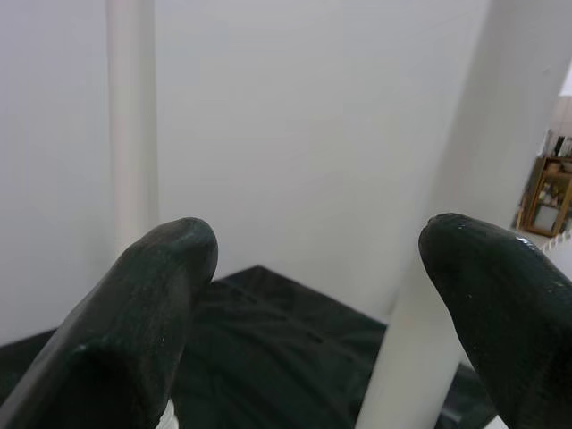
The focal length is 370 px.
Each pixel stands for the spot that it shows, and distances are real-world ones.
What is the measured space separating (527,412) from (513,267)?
0.082ft

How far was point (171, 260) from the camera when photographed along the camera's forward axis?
7.0 cm

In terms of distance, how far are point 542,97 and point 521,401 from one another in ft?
0.270

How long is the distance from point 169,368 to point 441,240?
6.6cm

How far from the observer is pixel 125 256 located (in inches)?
2.86

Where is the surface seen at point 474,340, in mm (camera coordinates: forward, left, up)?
(75, -39, -27)

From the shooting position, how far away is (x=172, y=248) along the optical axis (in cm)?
7.5

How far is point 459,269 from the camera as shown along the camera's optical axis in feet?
0.261

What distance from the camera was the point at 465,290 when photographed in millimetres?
77

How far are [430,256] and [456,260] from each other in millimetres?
11

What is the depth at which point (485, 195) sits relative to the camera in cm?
10.8

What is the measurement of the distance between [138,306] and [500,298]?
0.064 m

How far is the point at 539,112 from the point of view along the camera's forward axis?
0.103 meters

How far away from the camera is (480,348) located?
0.073m

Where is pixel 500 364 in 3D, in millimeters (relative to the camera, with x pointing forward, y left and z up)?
(67, -40, -28)

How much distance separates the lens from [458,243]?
0.082 m

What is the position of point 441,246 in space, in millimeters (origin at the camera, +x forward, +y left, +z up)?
(87, -37, -8)
